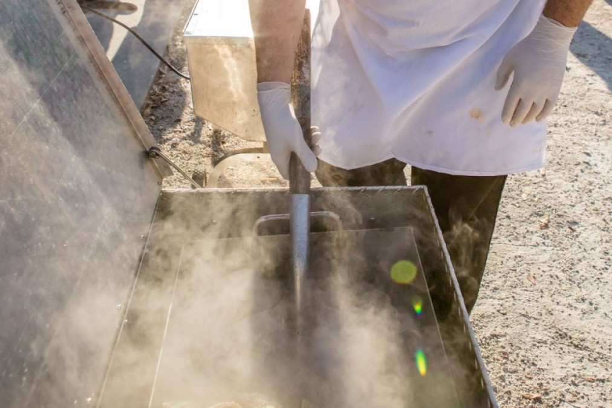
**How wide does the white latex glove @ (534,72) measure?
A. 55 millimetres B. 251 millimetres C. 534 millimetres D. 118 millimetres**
D. 118 millimetres

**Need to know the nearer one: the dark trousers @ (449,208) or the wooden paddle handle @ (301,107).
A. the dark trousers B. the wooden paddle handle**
B. the wooden paddle handle

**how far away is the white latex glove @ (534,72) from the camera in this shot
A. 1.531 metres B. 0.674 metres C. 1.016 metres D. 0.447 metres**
C. 1.016 metres

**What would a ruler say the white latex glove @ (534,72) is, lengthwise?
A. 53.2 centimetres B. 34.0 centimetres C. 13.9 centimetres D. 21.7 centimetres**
D. 21.7 centimetres

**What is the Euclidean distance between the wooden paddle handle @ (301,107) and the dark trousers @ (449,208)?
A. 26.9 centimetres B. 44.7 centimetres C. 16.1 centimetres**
B. 44.7 centimetres

